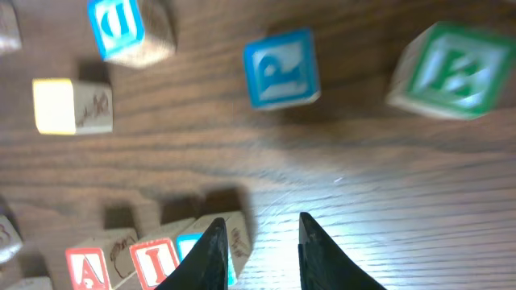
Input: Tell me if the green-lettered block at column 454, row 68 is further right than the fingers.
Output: yes
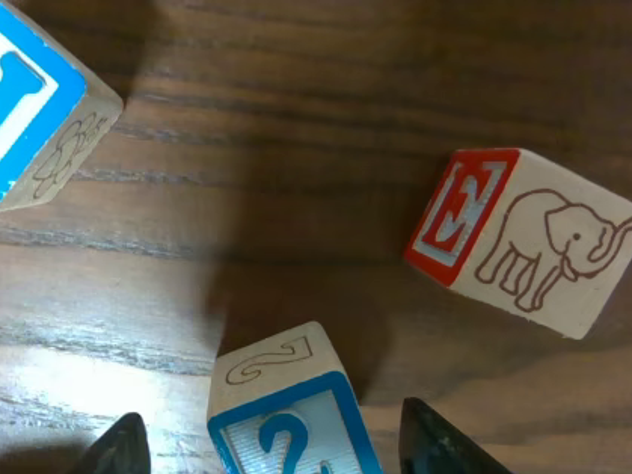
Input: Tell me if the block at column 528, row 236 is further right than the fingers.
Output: yes
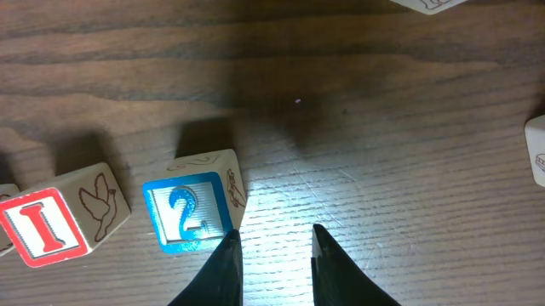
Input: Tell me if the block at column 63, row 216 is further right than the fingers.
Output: no
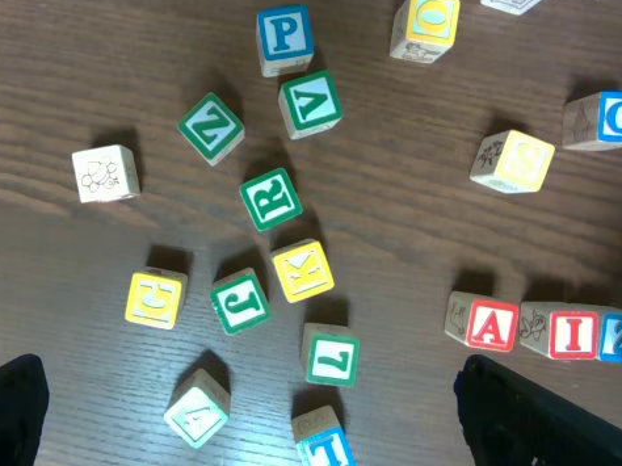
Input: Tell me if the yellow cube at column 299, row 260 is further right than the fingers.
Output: yes
